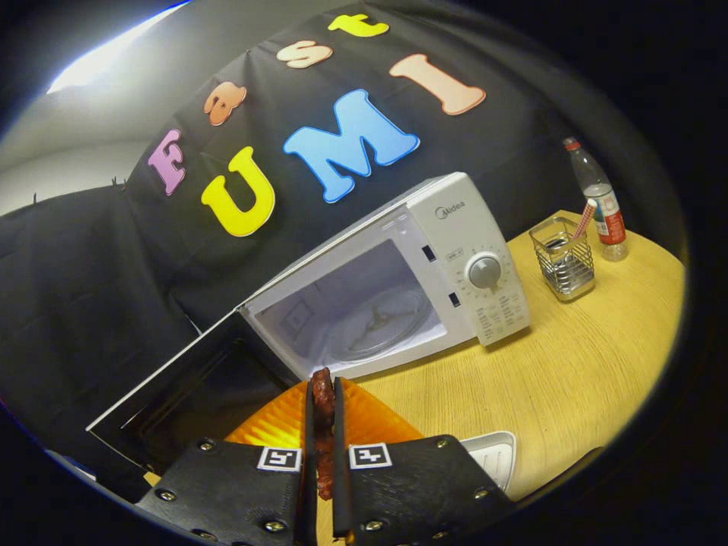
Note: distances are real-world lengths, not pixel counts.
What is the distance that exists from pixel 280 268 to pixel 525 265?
696 millimetres

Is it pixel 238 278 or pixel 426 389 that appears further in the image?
pixel 238 278

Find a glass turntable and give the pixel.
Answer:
(378, 321)

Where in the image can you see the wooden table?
[574, 380]

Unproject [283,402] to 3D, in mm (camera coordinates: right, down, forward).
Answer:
(-37, 74, 103)

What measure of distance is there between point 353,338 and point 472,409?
0.963 feet

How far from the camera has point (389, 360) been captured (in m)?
0.365

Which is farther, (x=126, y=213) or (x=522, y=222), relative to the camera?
(x=126, y=213)

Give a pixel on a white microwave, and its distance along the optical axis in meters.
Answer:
[475,250], 0.249 meters

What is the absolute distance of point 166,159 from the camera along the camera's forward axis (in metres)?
0.749

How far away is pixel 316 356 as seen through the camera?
1.519 ft

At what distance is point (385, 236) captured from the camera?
0.291 metres

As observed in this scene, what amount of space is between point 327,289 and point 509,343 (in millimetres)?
455

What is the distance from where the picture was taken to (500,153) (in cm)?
48.3

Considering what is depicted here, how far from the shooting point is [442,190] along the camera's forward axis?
0.230 m

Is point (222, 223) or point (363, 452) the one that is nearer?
point (363, 452)

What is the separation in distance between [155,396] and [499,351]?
418 mm

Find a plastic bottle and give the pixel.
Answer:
[604, 199]

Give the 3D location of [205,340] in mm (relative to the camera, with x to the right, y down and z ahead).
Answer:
(-215, 107, 279)

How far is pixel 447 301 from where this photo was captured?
30.7 centimetres

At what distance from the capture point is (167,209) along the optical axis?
2.658 feet

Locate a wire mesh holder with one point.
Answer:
(564,262)

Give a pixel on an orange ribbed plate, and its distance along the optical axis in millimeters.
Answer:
(371,417), 92 millimeters
